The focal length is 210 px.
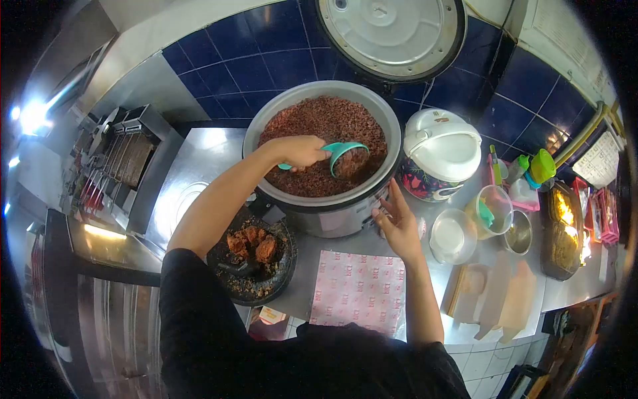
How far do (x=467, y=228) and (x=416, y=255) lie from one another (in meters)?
0.356

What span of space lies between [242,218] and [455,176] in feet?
2.193

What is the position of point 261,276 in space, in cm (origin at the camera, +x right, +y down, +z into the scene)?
(-18.9, 25.3, 60.9)

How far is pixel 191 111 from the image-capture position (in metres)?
1.001

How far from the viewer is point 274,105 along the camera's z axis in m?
0.499

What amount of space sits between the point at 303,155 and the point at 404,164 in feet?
1.170

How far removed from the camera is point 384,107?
42.8 centimetres

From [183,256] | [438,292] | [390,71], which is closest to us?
[183,256]

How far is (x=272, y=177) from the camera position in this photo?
1.417 ft

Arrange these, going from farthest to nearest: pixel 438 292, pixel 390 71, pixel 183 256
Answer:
1. pixel 438 292
2. pixel 390 71
3. pixel 183 256

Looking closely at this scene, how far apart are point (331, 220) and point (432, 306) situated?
367 millimetres

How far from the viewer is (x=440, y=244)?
0.554 metres

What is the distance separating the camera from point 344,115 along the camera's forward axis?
1.745ft

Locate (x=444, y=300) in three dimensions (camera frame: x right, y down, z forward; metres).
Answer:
(0.411, 0.338, 0.523)

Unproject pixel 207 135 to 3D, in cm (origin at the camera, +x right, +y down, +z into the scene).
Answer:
(-69.4, -38.9, 108.4)

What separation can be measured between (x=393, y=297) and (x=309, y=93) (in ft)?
2.123

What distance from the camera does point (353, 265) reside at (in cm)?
60.8

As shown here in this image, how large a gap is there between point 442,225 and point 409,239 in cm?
31.5

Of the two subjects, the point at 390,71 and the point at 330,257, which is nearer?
the point at 390,71

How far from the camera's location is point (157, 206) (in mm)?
832

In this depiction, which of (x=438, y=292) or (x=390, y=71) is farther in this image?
(x=438, y=292)

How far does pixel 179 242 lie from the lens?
0.243 metres

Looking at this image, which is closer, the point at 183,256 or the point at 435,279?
the point at 183,256
